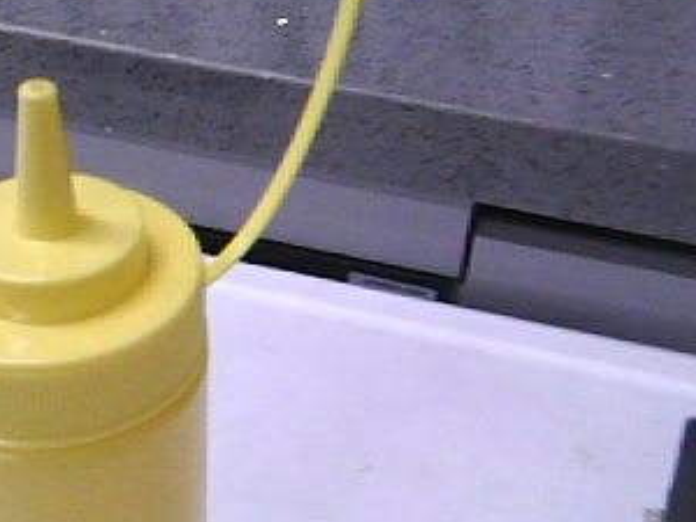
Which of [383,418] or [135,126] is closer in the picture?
[383,418]

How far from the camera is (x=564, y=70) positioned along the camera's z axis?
459 millimetres

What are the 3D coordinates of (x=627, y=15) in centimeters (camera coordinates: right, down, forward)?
(12.3, -10.9, 50.7)

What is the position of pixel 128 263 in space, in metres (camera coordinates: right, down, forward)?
(-0.041, 0.000, 0.211)

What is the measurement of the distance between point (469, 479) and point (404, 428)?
3.2 cm

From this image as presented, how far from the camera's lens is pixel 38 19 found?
0.463 meters

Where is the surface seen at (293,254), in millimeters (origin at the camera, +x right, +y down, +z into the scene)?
(-24, -3, 505)

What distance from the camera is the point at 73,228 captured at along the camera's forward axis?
212 millimetres

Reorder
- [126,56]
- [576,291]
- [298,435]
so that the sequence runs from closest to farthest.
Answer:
[298,435] → [126,56] → [576,291]

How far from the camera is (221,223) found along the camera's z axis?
50.5 centimetres

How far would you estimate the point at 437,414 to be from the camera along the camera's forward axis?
0.433 metres

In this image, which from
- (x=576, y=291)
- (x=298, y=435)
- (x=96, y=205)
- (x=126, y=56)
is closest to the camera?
(x=96, y=205)

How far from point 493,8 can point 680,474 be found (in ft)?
1.353

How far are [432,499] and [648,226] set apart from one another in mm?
130

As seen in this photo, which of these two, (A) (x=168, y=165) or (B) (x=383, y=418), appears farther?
(A) (x=168, y=165)

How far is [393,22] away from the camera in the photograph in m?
0.485

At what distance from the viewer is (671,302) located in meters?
0.473

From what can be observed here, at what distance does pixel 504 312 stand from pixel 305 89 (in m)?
0.134

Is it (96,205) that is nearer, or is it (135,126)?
(96,205)

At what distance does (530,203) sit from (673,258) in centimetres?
7.0

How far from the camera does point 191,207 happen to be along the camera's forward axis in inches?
19.82

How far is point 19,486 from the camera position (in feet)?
0.696

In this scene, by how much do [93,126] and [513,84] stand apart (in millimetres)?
172
